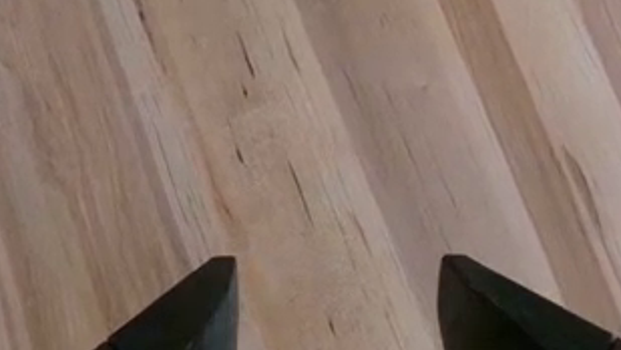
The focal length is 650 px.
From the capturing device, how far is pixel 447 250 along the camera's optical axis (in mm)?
200

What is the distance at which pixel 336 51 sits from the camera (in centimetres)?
20.2

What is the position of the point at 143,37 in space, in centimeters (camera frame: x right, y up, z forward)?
(-5.0, 4.1, 19.3)

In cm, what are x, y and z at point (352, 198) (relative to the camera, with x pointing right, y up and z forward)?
(1.3, -0.7, 19.8)

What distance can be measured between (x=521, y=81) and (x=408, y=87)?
1.46 inches

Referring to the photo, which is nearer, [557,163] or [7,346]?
[7,346]

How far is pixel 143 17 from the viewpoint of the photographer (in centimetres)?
19.4

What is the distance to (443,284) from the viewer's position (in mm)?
107

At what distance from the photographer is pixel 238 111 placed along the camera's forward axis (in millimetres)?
195

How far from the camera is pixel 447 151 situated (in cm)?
20.3

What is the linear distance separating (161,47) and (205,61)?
1.4 cm

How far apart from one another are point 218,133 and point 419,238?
0.07 m

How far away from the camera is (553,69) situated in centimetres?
21.1

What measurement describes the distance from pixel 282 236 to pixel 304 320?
2.5 cm

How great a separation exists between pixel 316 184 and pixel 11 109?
0.301 ft

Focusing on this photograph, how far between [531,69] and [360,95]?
0.186ft

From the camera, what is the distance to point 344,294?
19.4 cm

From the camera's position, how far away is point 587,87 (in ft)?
0.70

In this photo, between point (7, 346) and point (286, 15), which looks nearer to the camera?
point (7, 346)

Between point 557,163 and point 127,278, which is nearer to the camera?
point 127,278

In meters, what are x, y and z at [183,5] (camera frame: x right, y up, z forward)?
(-0.038, 0.052, 0.196)
